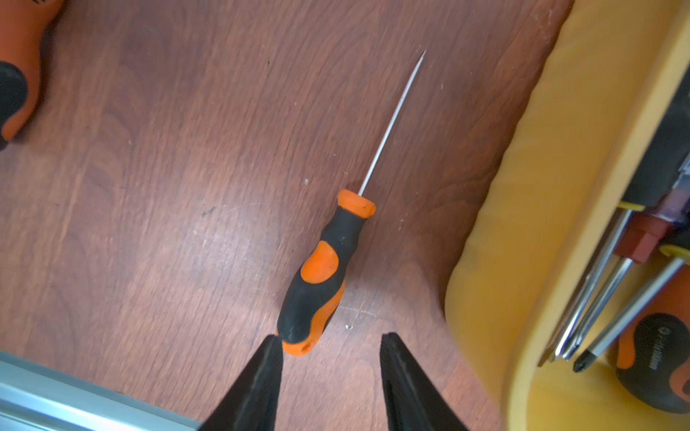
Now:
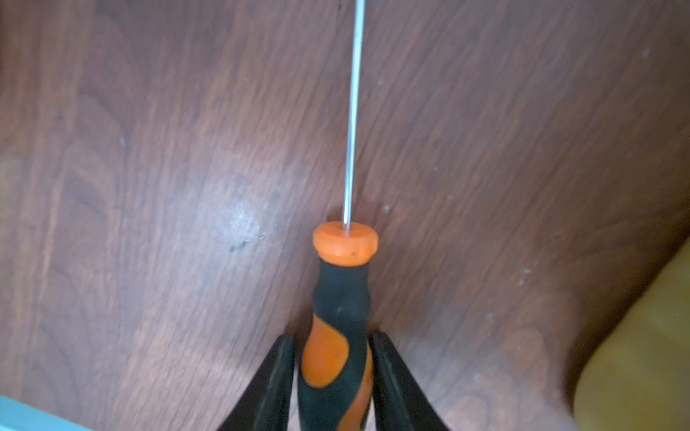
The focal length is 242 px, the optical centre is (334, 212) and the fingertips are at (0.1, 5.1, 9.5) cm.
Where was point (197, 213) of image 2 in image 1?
[179, 190]
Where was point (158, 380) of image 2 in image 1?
[143, 325]
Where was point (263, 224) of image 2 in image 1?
[225, 196]
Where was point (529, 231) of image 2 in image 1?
[398, 193]
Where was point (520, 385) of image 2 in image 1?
[413, 307]
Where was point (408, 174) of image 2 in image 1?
[318, 158]
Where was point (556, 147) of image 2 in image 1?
[404, 140]
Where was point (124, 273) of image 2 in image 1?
[123, 236]
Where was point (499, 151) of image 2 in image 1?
[371, 143]
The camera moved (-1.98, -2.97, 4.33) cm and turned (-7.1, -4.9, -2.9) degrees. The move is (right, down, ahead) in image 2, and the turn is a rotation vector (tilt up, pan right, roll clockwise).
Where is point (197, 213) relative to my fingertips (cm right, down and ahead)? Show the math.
In image 1: (179, 190)
Lens distortion: small
Corrected for the turn = (179, 190) rotated by (7.1, 4.9, 2.9) degrees = (206, 154)
Shift in y = 154 - 213 = -59 px
Pixels from centre = 154 - 212 = -58 px
Depth = (focal length * move down - pixels from centre * move ahead) / shift = (242 * (-2.97) - (-58) * 4.33) / (-59) = (-718.74 - (-251.14)) / (-59) = -467.6 / (-59) = 7.9 cm
Right of the camera = (x - centre x) * depth / focal length = (197 - 334) * 7.9 / 242 = -4.5 cm
Down from the camera = (y - centre y) * depth / focal length = (213 - 212) * 7.9 / 242 = 0.0 cm
From the fingertips = (right, down, depth) - fingertips = (-4.5, 0.0, 7.9) - (0.1, 5.1, 9.5) = (-4.6, -5.1, -1.6) cm
Between the fingers? no
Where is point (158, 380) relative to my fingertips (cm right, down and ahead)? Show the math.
In image 1: (143, 325)
Lens distortion: small
Corrected for the turn = (143, 325) rotated by (7.1, 4.9, 2.9) degrees = (178, 277)
Shift in y = 277 - 380 = -103 px
Pixels from centre = 277 - 212 = 65 px
Depth = (focal length * move down - pixels from centre * move ahead) / shift = (242 * (-2.97) - 65 * 4.33) / (-103) = (-718.74 - 281.45) / (-103) = -1000.19 / (-103) = 9.7 cm
Right of the camera ≈ -7.1 cm
Down from the camera ≈ 6.3 cm
From the fingertips = (right, down, depth) - fingertips = (-7.1, 6.3, 9.7) - (0.1, 5.1, 9.5) = (-7.2, 1.2, 0.2) cm
Between the fingers? no
